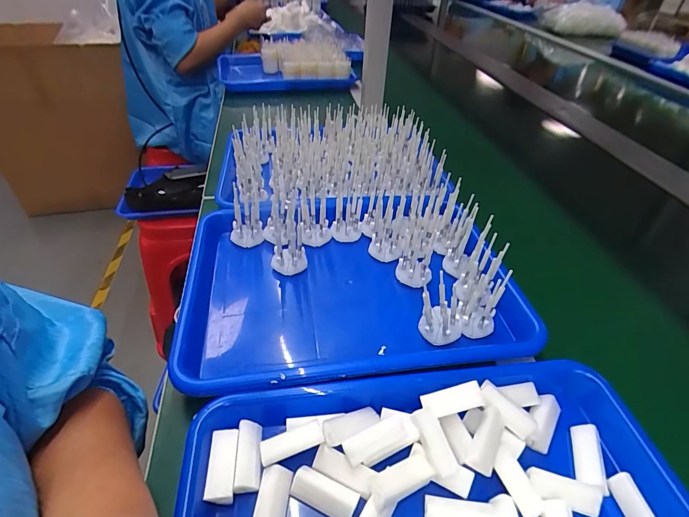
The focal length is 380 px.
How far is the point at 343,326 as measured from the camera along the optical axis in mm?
381

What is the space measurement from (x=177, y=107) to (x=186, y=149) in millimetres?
139

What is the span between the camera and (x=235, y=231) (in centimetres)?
45.1

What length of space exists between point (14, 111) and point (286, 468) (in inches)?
62.03

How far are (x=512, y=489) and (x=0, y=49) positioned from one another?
1.785 metres

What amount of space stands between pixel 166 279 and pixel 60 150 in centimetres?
71.2

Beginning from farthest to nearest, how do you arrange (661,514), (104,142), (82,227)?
1. (82,227)
2. (104,142)
3. (661,514)

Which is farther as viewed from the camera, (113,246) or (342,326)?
(113,246)

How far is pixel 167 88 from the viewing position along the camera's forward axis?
3.378 ft

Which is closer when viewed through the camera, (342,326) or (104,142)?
(342,326)

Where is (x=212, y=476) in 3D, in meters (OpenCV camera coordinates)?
(-0.094, 0.154, 0.272)

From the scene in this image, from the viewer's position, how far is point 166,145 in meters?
1.187

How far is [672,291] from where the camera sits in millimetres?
1169

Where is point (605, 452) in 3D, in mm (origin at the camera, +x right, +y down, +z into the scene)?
(206, 153, 303)

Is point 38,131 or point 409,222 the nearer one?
point 409,222

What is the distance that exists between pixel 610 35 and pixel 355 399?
196.9 centimetres

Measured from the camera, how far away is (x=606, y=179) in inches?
38.14

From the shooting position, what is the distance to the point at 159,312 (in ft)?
3.589

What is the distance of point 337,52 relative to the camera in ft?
2.915

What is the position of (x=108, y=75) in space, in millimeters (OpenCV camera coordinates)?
(-727, -563, 1179)

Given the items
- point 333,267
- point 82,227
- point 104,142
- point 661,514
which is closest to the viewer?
point 661,514

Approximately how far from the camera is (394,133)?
620 millimetres

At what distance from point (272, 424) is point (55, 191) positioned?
1.556 m
